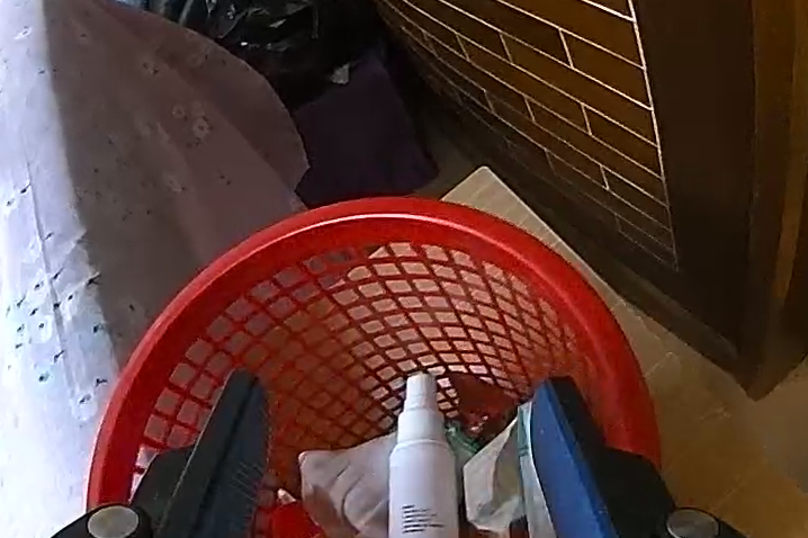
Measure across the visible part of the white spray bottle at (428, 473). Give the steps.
Real span ≈ 3.0 cm
Edges: (388, 473), (457, 473)
Span in pixels = 457 - 388 = 69 px
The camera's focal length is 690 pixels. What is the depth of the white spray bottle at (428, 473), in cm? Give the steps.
Depth = focal length · real span / span in pixels = 690 · 3.0 / 69 = 30.0 cm
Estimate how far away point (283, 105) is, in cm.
104.9
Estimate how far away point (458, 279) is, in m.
0.262
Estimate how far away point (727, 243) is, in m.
0.596
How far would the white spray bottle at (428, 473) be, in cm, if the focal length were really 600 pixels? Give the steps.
Depth = focal length · real span / span in pixels = 600 · 3.0 / 69 = 26.1 cm
